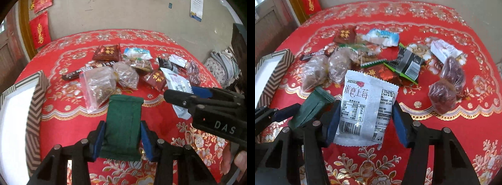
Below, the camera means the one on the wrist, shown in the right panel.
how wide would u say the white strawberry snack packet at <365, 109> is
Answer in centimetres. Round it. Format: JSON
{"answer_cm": 5}
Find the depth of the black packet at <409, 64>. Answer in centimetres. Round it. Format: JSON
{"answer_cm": 15}
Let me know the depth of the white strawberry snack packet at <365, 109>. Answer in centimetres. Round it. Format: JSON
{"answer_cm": 10}
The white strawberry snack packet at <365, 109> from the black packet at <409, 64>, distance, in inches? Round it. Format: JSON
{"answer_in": 4}
